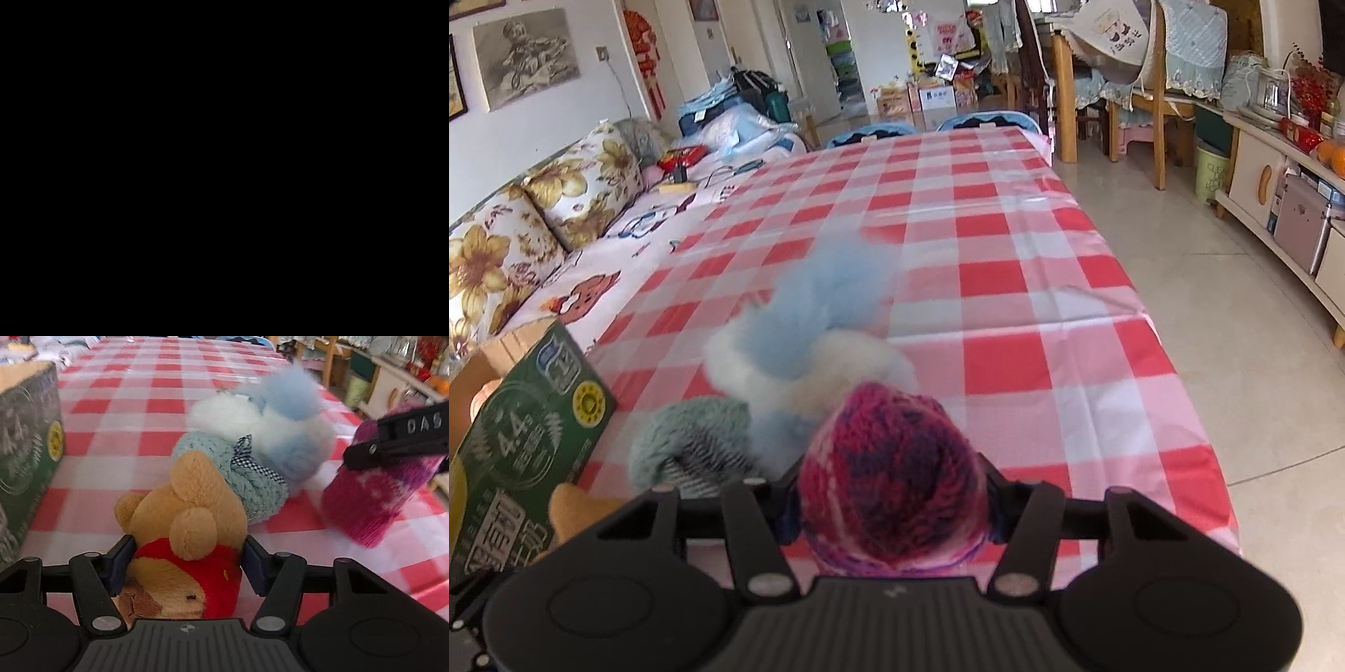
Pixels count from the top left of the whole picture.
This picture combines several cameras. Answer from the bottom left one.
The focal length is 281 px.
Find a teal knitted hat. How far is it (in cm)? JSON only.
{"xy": [235, 476], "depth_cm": 17.7}
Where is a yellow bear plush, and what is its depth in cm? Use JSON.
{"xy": [185, 536], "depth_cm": 10.9}
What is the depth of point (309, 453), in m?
0.195
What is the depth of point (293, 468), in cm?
19.8
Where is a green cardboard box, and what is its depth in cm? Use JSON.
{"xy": [10, 462], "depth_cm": 15.6}
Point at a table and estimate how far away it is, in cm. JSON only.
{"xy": [137, 416], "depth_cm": 35.5}
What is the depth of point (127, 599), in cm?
11.0
